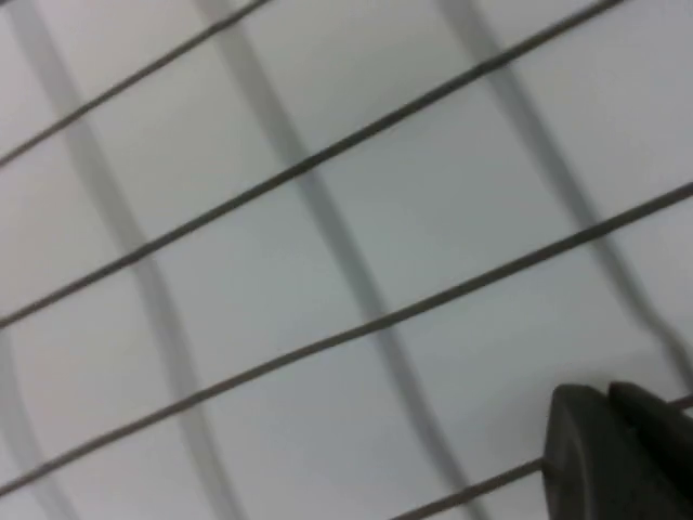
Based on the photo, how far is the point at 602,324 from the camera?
145 mm

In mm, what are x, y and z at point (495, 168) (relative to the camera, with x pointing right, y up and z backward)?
(36, 23, -153)

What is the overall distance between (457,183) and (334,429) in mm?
67

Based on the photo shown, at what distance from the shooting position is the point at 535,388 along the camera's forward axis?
148mm

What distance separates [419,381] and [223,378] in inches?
2.02

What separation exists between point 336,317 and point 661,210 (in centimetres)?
7.7

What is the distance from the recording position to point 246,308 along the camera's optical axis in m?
0.169

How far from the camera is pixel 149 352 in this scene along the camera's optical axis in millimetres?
177

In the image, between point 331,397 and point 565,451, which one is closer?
point 565,451

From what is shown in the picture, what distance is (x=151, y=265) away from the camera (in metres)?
0.177

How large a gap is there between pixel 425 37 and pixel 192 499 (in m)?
0.131

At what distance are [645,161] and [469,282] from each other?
0.151ft

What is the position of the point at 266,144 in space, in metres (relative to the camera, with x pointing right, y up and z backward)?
(-0.019, 0.032, -0.169)

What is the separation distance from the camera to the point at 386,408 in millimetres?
158

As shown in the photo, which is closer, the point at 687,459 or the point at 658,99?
the point at 687,459

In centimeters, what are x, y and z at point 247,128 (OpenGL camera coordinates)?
(-2.5, 3.7, -17.0)

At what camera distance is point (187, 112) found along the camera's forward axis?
176mm

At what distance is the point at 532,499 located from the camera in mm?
147

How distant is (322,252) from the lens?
164 millimetres

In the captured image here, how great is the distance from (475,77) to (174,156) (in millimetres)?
81
